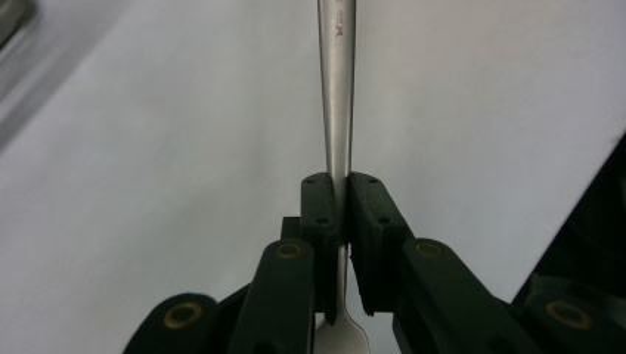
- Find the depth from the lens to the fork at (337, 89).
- Its depth is about 4 inches.
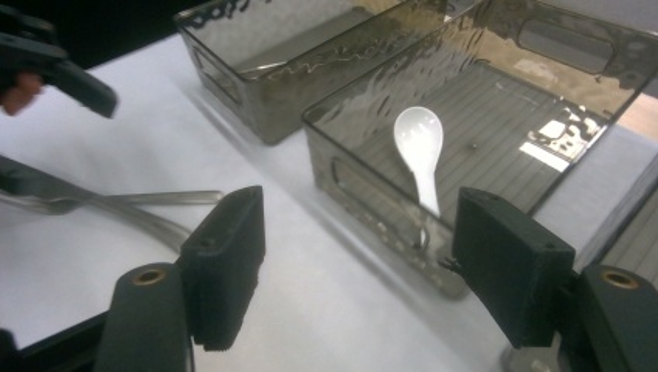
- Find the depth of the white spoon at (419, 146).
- Its depth is about 11 inches.
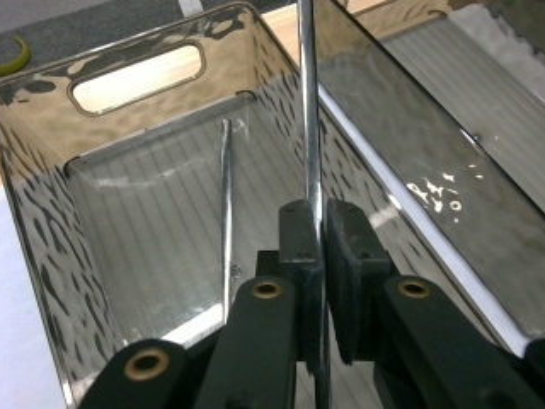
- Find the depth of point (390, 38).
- Its depth is about 13 inches.
